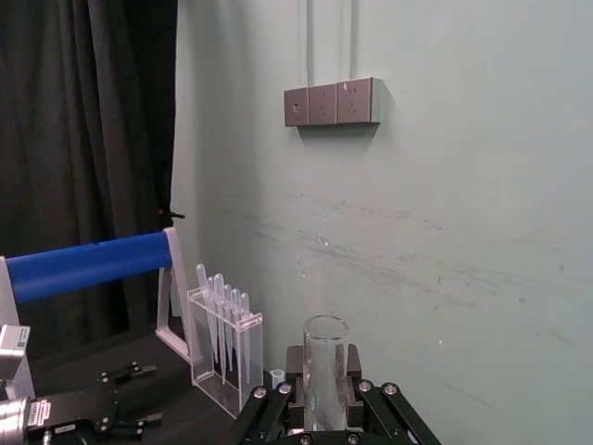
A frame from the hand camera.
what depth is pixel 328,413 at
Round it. It's roughly 14 cm from the lens.
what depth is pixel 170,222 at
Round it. It's roughly 135 cm from the lens.
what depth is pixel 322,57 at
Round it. It's roughly 83 cm from the lens.
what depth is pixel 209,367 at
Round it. It's roughly 71 cm from the lens.
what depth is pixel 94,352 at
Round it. It's roughly 78 cm from the lens.
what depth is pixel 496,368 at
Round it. It's roughly 65 cm from the lens.
